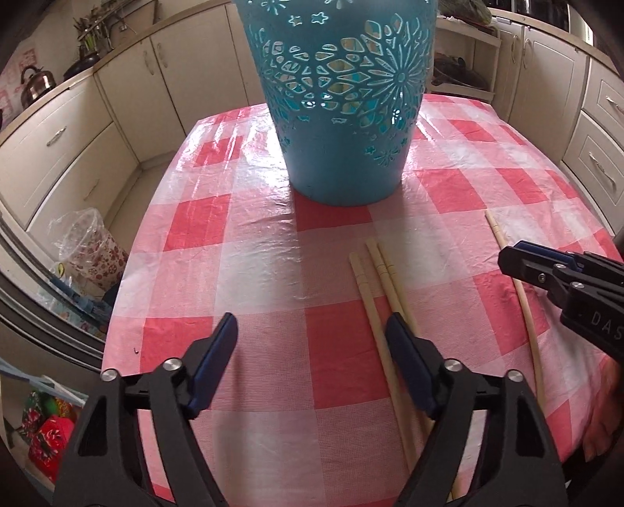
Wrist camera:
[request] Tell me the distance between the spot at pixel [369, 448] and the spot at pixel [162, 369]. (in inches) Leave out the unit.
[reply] 3.8
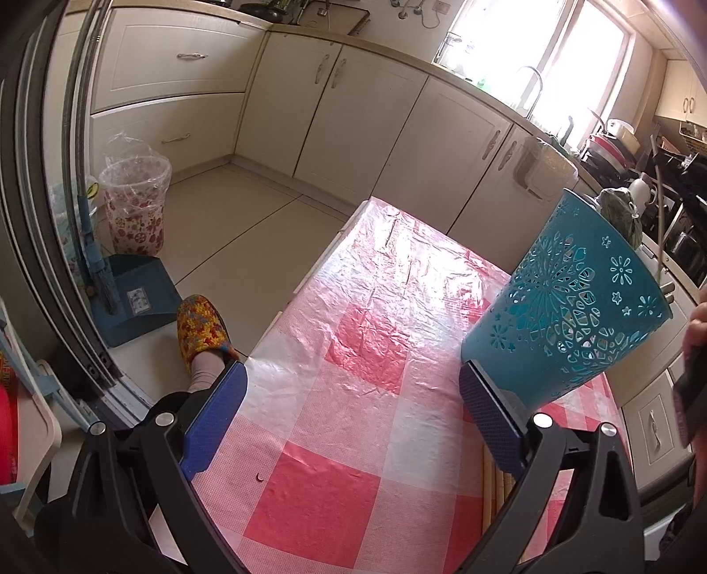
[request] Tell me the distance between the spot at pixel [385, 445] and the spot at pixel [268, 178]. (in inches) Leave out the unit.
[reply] 52.5
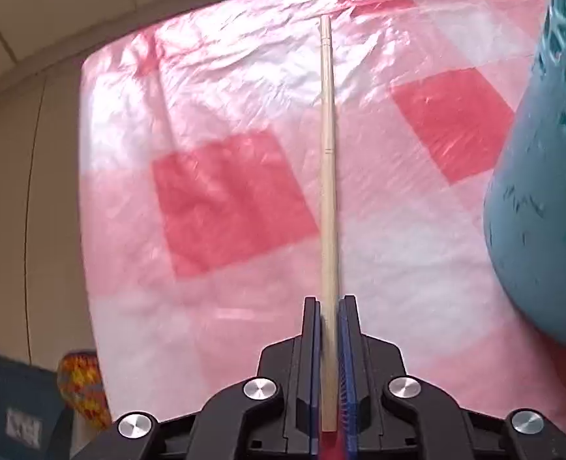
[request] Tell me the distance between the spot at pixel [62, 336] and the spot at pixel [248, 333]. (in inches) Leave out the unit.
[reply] 24.3
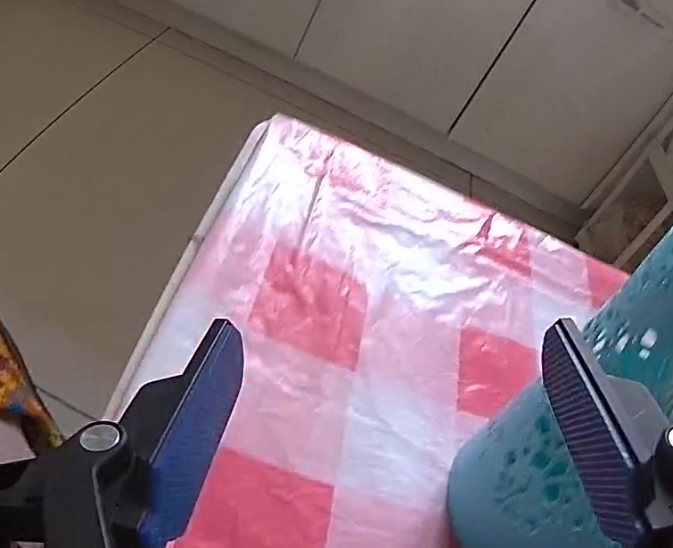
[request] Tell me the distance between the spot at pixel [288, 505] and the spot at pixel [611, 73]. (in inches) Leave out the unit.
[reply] 42.2
